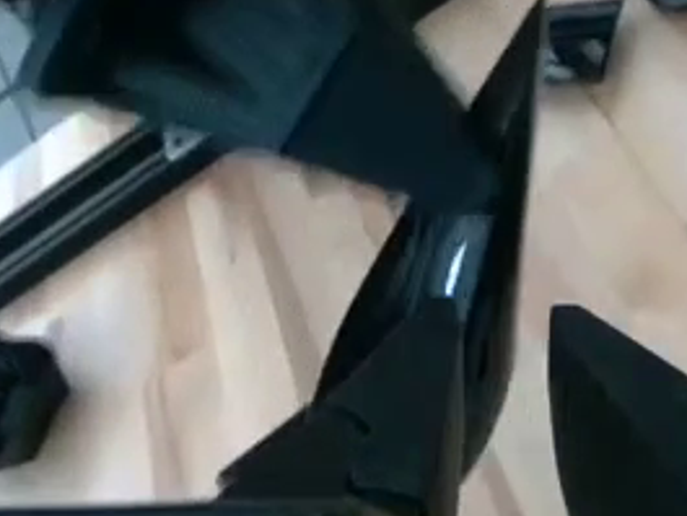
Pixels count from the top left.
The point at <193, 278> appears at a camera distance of 57 cm.
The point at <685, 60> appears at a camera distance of 44 cm.
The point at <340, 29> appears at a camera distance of 14 cm.
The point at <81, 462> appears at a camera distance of 54 cm.
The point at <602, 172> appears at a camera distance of 43 cm.
